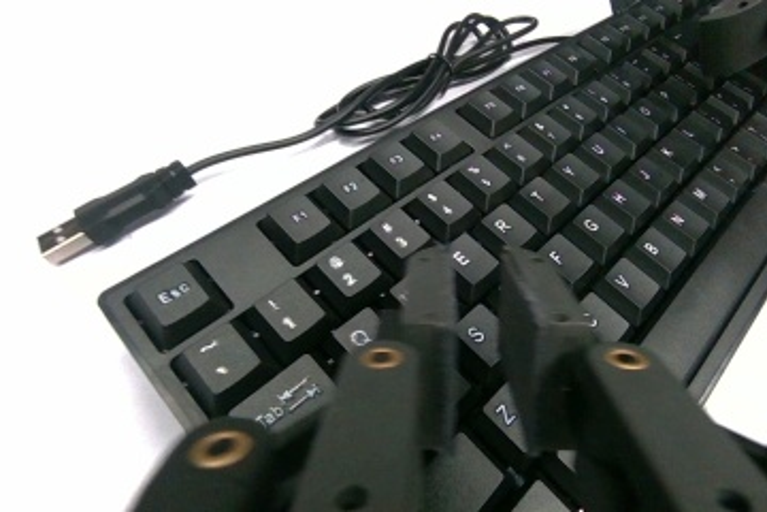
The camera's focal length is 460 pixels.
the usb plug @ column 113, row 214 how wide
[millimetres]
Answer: approx. 12 millimetres
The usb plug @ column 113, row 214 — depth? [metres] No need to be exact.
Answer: approx. 0.14 metres
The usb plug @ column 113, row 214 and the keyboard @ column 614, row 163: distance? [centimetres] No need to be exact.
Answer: approx. 17 centimetres
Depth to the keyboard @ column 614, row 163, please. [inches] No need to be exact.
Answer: approx. 7 inches
